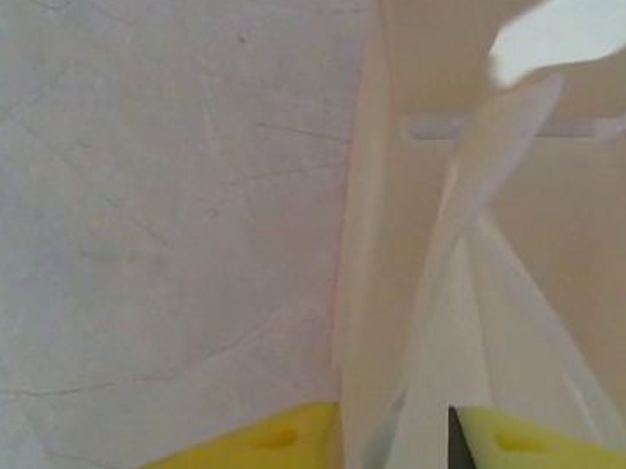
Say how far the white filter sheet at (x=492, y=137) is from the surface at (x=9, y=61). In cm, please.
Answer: 13 centimeters
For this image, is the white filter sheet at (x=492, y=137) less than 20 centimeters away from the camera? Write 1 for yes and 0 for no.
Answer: 1
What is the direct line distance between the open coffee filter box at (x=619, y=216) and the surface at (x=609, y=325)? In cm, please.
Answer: 3 centimeters
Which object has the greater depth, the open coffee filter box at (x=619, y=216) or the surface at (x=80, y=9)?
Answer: the surface at (x=80, y=9)
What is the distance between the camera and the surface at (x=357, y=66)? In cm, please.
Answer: 18 centimeters
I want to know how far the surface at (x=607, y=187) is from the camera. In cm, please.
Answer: 17 centimeters
